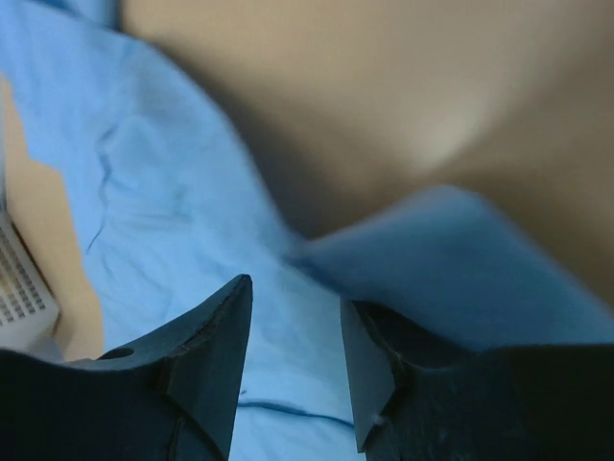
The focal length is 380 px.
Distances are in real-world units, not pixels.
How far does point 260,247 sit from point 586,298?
0.118 metres

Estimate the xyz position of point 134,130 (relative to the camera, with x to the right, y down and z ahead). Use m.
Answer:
(-0.089, -0.052, 0.192)

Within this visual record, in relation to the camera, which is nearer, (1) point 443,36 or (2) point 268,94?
(1) point 443,36

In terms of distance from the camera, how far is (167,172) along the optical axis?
0.192 m

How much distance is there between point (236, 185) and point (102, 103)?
115 millimetres

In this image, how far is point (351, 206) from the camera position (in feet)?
0.497

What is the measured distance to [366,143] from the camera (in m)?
0.137

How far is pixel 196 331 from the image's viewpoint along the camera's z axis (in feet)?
0.290

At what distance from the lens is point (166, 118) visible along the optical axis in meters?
0.178

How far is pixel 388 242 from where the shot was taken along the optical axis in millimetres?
120

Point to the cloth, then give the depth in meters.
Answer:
[164, 202], 0.206 meters

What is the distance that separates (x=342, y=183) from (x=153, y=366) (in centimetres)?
10.6

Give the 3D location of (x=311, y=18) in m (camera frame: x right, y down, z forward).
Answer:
(0.001, -0.077, 0.136)

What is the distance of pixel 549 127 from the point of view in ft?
0.332

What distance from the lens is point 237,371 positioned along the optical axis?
116 mm

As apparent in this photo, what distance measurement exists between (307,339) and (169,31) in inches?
6.45

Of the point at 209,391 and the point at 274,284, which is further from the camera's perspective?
the point at 274,284

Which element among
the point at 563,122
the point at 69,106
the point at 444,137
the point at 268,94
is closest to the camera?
the point at 563,122
